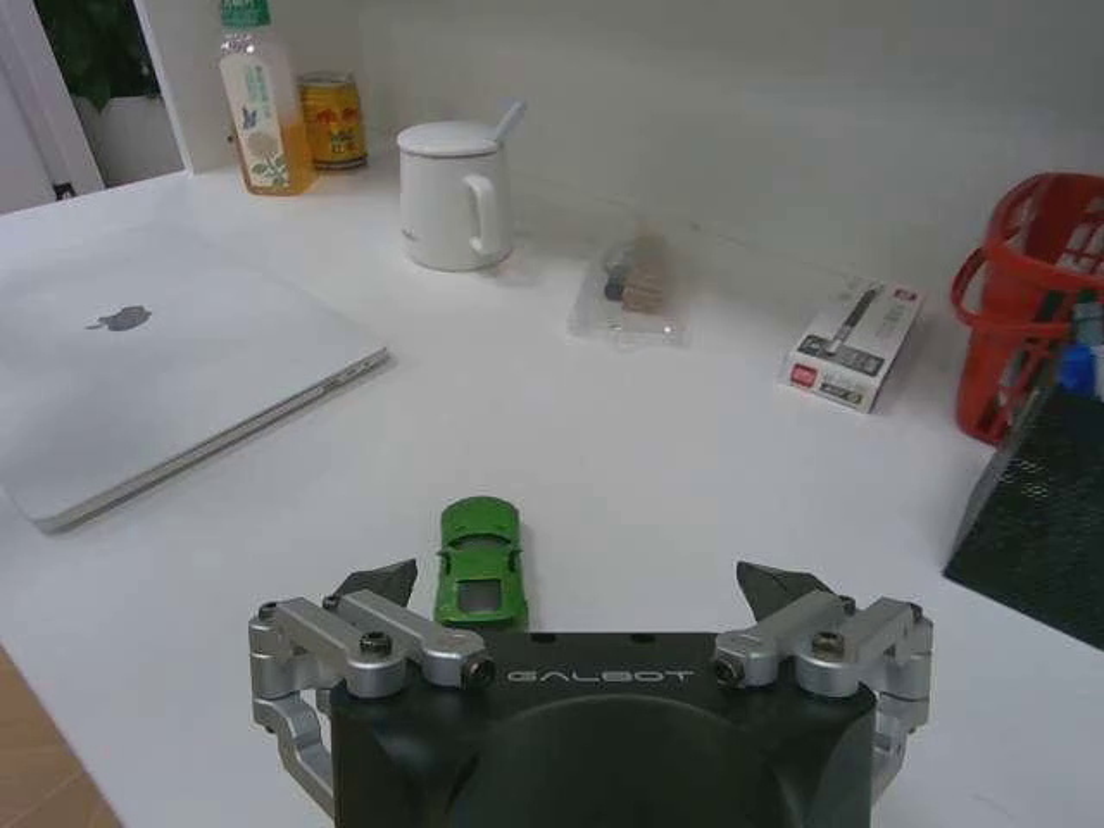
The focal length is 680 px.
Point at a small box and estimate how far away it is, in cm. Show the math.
Location: (840, 361)
Edges: (814, 319), (893, 358)
Size in the image = √((893 - 814)² + (358 - 319)²) = 88 px
Real size ≈ 5.7 cm
Distance from the camera = focal length · real size / size in the image = 680 · 5.7 / 88 = 44.0 cm
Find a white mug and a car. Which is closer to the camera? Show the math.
White mug: pixel (454, 190), depth ≈ 50.6 cm
Car: pixel (480, 587), depth ≈ 27.8 cm
Comparison: 27.8 < 50.6
Closer to the camera: car
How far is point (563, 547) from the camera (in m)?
0.327
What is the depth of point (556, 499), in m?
0.352
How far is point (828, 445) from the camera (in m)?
0.391
